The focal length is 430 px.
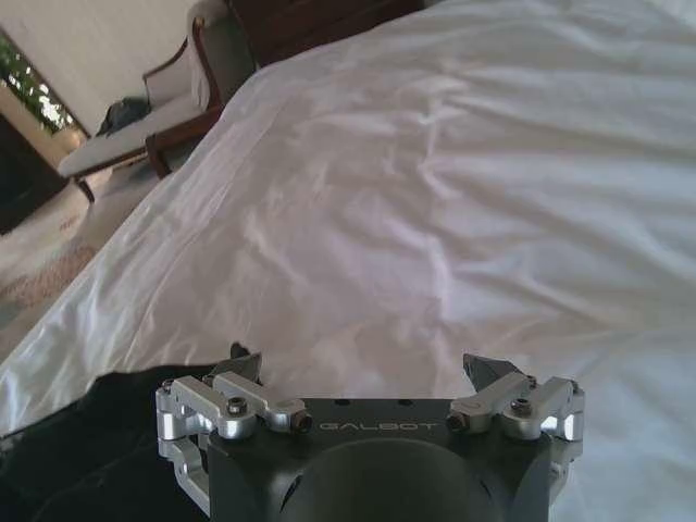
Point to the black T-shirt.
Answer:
(87, 446)

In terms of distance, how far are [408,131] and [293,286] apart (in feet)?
1.100

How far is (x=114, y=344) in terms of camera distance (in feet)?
1.854

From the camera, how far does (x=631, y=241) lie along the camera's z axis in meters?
0.360

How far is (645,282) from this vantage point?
0.331 m

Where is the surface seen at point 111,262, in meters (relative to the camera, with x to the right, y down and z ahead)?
(-0.425, -0.003, 0.774)

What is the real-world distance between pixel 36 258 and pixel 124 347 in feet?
10.904

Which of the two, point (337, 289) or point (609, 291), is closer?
point (609, 291)

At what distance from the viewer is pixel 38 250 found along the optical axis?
3.286m

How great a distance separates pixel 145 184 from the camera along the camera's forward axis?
341.7cm

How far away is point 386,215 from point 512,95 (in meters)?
0.273

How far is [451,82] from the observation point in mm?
718

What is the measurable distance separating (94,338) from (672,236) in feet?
2.258

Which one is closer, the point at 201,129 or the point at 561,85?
the point at 561,85

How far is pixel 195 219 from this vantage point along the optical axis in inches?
30.32

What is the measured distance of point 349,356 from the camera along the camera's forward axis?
402 millimetres

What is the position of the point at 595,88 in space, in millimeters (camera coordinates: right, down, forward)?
(320, -224, 538)

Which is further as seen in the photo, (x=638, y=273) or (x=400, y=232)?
(x=400, y=232)
